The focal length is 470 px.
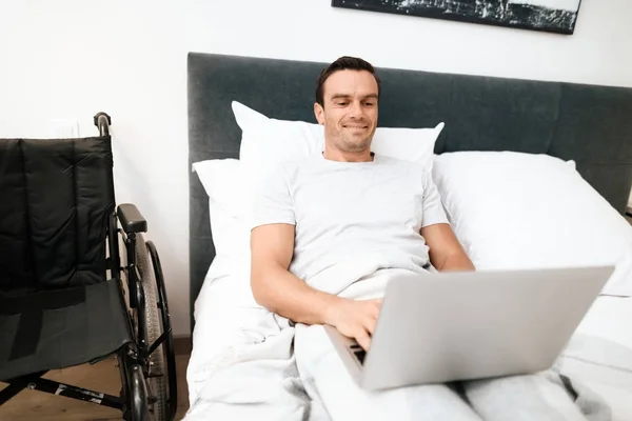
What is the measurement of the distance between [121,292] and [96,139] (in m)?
0.42

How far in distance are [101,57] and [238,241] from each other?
703 mm

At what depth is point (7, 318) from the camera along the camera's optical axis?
114 centimetres

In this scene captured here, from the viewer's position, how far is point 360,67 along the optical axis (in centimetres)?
131

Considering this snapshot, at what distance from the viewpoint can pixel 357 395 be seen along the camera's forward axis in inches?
30.3

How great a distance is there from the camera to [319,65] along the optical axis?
4.99 ft

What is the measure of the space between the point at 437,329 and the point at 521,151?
1.27 meters

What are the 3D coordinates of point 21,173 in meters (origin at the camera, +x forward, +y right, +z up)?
(1.25, -0.78, 0.10)

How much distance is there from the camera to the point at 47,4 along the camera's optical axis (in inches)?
52.7

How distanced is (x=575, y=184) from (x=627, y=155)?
0.53 m

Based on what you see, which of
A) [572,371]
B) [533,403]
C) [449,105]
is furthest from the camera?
[449,105]

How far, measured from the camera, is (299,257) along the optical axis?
47.1 inches

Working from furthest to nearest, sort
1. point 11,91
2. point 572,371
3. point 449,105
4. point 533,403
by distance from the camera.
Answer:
point 449,105 > point 11,91 > point 572,371 > point 533,403

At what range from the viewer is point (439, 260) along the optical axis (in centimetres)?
130

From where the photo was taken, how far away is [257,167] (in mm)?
1381

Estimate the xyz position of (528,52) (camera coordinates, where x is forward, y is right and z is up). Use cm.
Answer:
(175, 79, 59)

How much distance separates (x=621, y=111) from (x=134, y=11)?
1.77 metres

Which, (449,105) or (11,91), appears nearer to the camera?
(11,91)

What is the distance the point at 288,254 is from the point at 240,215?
270mm

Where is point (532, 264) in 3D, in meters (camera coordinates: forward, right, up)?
(1.31, 0.61, -0.15)

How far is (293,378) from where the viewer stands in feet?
2.96

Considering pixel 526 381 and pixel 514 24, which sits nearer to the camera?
pixel 526 381

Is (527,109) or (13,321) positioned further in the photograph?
(527,109)
